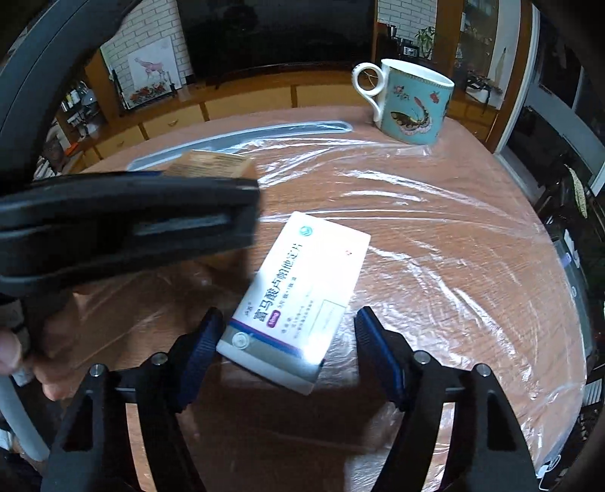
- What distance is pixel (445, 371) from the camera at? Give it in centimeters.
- 5.8 centimeters.
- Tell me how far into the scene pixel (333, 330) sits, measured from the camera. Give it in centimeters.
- 10.1 centimeters.
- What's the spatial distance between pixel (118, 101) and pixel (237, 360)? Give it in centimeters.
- 209.3 centimeters.
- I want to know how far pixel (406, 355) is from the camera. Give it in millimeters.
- 70 millimeters.
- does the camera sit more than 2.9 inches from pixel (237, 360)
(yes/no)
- Yes.
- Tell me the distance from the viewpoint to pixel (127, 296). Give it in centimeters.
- 13.5 centimeters.
